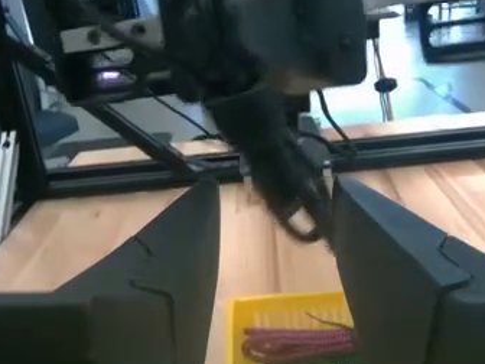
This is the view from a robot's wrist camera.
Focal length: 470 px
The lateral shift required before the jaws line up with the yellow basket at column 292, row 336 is 2.6 centimeters right.
